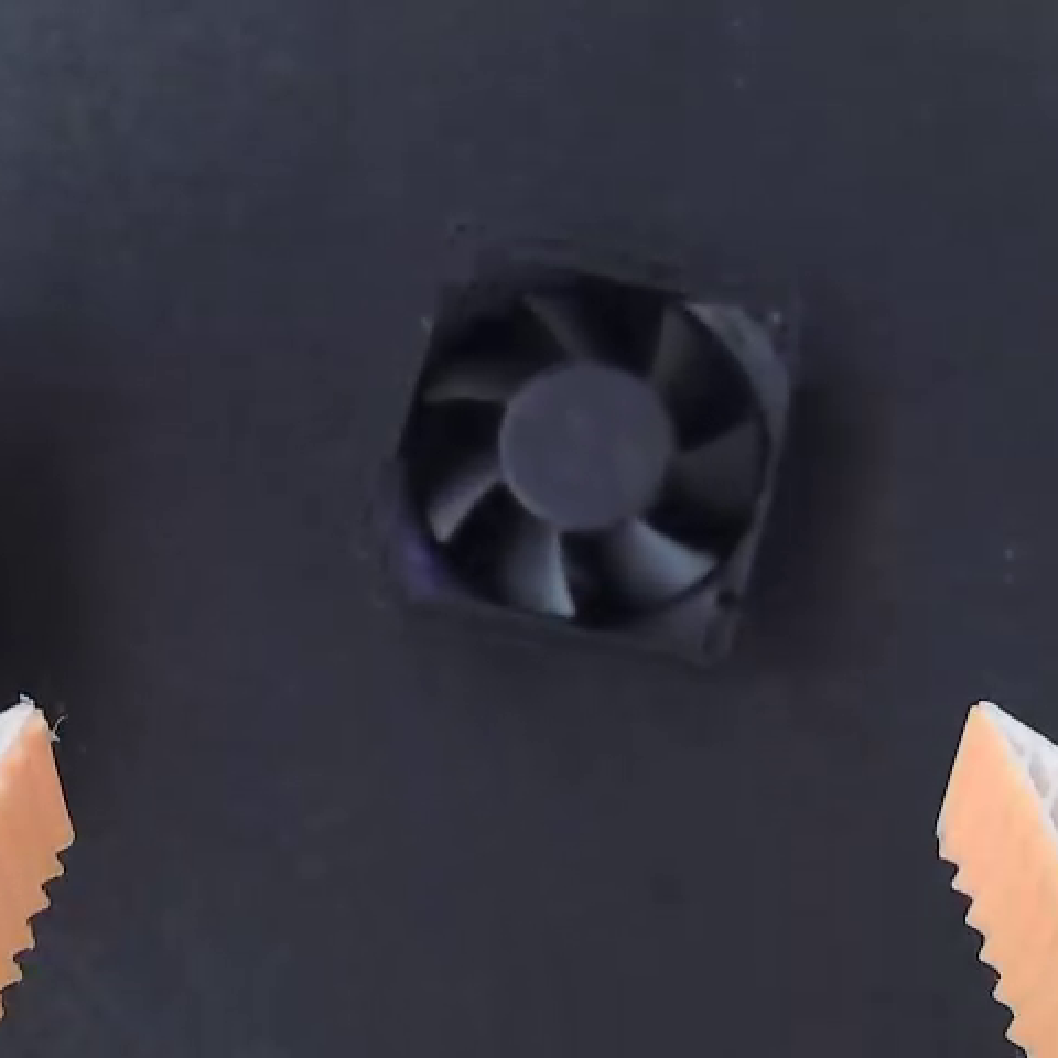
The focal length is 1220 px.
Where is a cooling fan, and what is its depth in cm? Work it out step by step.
Position in the image: (598, 419)
Edges: (410, 412), (769, 492)
Span in pixels = √((769 - 410)² + (492 - 412)²) = 368 px
Physical span ≈ 9.1 cm
Depth = focal length · physical span / span in pixels = 1220 · 9.1 / 368 = 30.2 cm
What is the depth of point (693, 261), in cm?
33.6
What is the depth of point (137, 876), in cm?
32.4
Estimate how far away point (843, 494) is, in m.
0.32
